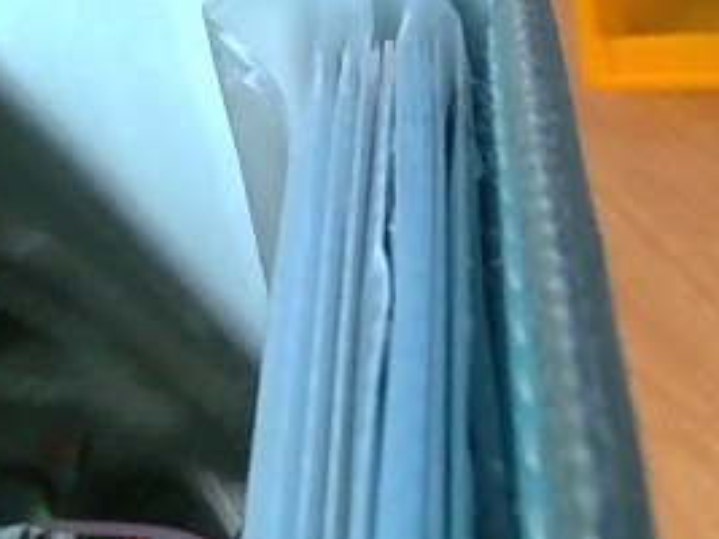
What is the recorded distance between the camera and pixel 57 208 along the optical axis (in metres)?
0.129

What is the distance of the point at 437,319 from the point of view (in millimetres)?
74

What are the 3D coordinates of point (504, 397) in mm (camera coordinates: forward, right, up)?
(71, 10, -8)

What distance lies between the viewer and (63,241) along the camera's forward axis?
0.426 ft

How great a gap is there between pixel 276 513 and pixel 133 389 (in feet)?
0.265

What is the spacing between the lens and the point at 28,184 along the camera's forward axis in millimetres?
128

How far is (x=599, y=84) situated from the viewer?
544 millimetres

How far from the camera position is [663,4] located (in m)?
0.571

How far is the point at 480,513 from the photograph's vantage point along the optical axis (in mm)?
66

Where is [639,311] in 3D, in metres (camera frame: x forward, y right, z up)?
(0.520, 0.137, -0.020)

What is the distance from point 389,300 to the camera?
0.075 meters

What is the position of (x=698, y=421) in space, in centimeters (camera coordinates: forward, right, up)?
(48.8, 15.5, -6.9)

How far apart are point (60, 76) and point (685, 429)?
0.420 metres

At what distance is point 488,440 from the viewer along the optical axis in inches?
2.75
